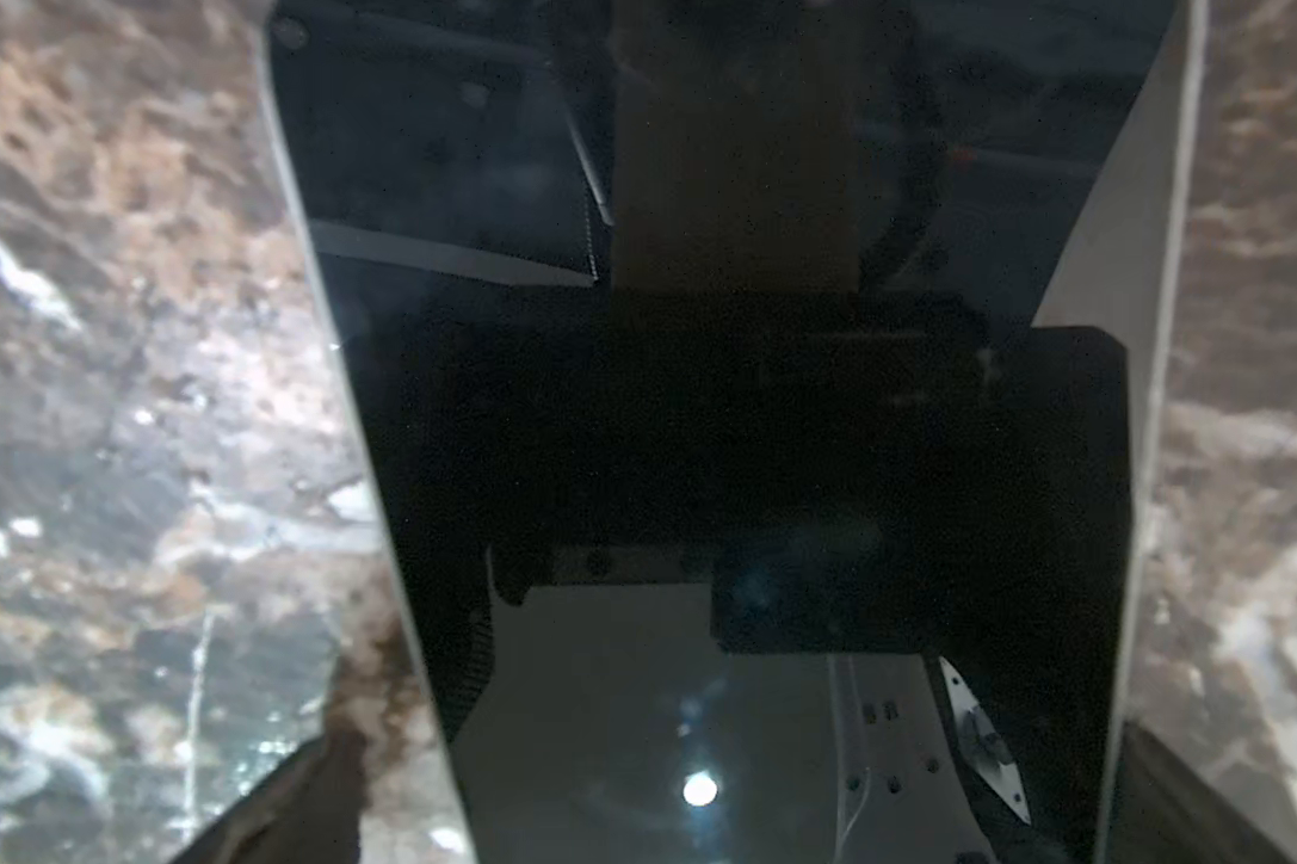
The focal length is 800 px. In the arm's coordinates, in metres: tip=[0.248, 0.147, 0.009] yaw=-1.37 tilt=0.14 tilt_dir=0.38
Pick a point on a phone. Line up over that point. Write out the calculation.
Phone: at (732, 350)
Where the gripper would land: (715, 775)
Offset right in the image ≈ 0.002 m
Offset up in the image ≈ 0.051 m
Image right, in the arm's axes = (cos(yaw), sin(yaw)) = (cos(-1.37), sin(-1.37)) = (0.199, -0.980)
Image up, in the arm's axes = (-sin(yaw), cos(yaw)) = (0.980, 0.199)
Move = offset right × image right + offset up × image up = 0.002 × (0.199, -0.980) + 0.051 × (0.980, 0.199) = (0.050, 0.008) m
Target = tip + move = (0.248, 0.147) + (0.050, 0.008) = (0.298, 0.155) m
Distance to move = √(0.050² + 0.008²) = 0.051 m
Already lined up (within 0.02 m)? 0.051 ≥ 0.02, so no
